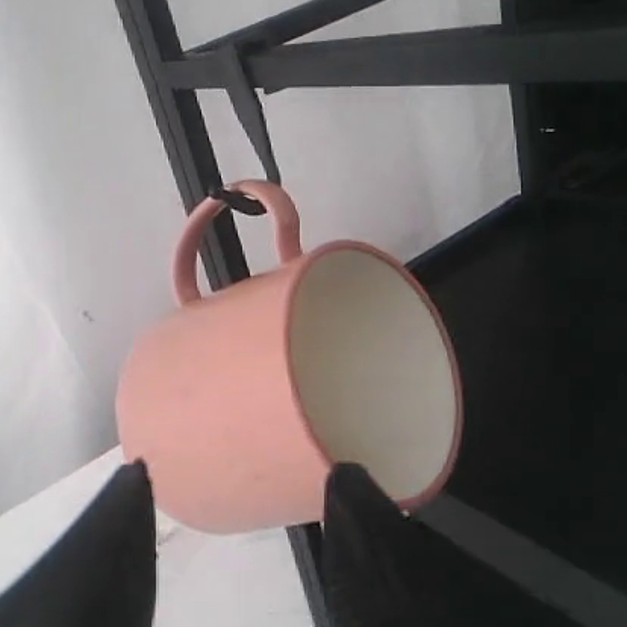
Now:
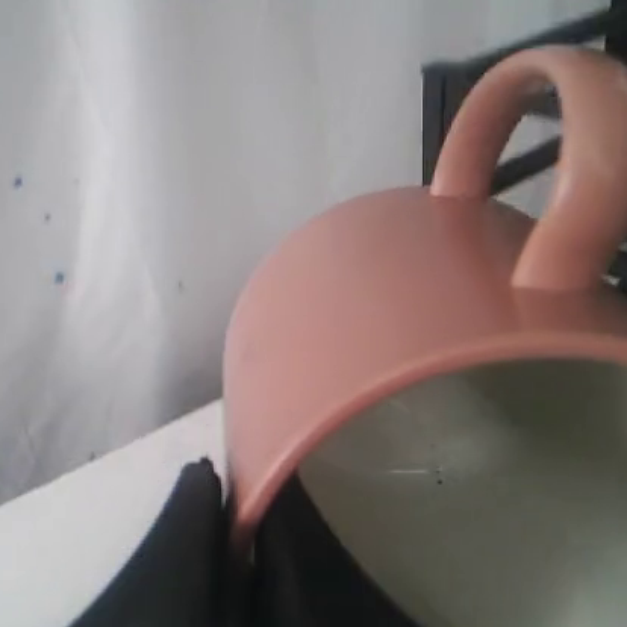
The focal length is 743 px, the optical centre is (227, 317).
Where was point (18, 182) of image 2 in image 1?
out of view
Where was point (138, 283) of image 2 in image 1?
[38, 321]
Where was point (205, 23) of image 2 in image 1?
[55, 22]
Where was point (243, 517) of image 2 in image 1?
on the gripper
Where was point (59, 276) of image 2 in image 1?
out of view
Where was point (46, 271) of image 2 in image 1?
out of view
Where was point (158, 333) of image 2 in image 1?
[72, 375]
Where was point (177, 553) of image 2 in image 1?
on the gripper
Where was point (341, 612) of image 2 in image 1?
on the gripper
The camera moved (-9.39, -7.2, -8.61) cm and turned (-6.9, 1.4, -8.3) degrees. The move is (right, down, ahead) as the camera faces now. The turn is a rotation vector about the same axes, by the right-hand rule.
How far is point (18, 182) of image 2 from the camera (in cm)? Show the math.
Match in image 1: out of view, so can't triangulate
Depth ≈ 66.7 cm
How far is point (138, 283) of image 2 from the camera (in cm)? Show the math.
Match in image 1: (38, 321)
Lens distortion: small
Corrected for the turn = (38, 321) rotated by (6.9, -1.4, 8.3) degrees = (25, 202)
Shift in x = 25 - 138 = -113 px
Pixels from centre = 25 - 227 = -202 px
Depth = (focal length * move right - pixels from centre * move ahead) / shift = (743 * (-9.39) - (-202) * (-8.61)) / (-113) = (-6976.77 - 1739.22) / (-113) = -8715.99 / (-113) = 77.1 cm
